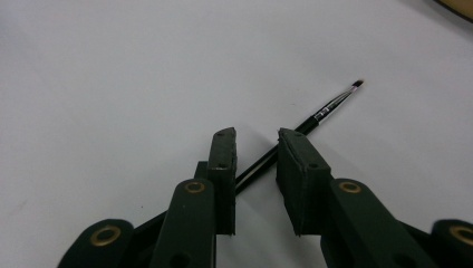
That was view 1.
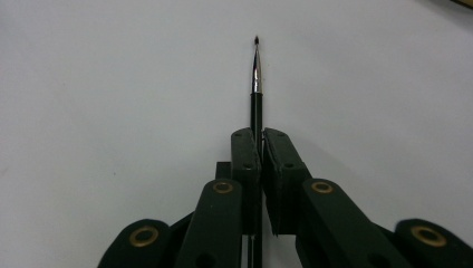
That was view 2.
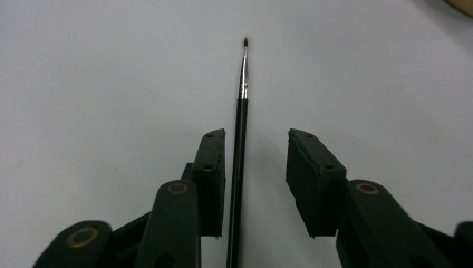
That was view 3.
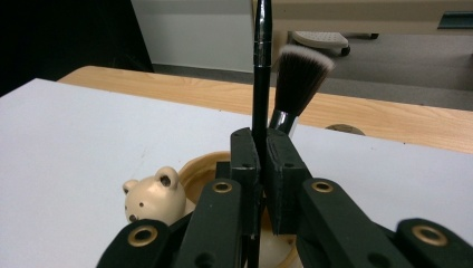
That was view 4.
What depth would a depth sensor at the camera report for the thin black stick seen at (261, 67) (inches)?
4
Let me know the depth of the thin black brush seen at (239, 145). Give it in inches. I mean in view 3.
5
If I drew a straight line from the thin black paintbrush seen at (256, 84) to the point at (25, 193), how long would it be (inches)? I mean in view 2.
5
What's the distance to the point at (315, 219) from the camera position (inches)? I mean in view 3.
3
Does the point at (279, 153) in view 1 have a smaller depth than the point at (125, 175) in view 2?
yes
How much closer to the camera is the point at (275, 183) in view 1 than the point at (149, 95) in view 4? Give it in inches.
11
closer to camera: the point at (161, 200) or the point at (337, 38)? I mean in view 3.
point at (161, 200)
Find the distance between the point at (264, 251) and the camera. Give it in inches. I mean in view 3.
5
